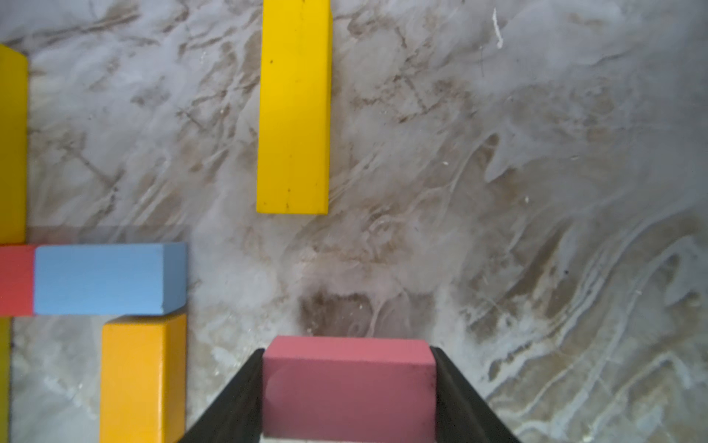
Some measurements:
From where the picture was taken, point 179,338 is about 4.5 inches away.
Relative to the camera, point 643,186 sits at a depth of 4.4 inches.
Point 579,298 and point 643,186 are 2.2 inches apart.
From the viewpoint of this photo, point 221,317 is 4.7 inches away.
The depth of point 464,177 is 4.6 inches.
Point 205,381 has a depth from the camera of 4.7 inches.
